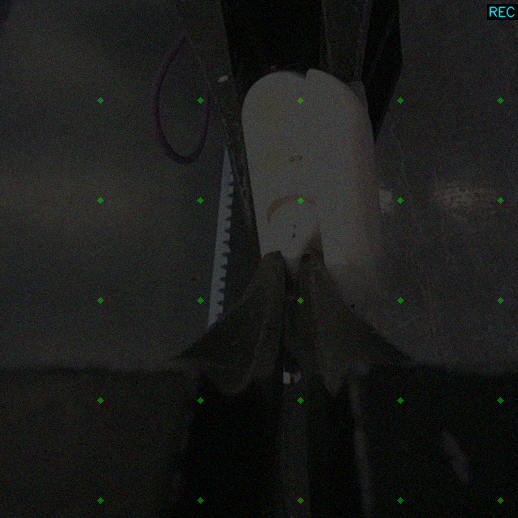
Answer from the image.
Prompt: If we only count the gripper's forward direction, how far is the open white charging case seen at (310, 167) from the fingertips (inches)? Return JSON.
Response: {"result_in": 0.7}

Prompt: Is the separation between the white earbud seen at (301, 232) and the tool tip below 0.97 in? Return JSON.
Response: {"result": true}

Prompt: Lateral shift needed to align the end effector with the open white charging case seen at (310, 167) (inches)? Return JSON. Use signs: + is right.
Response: {"right_in": 0.2}

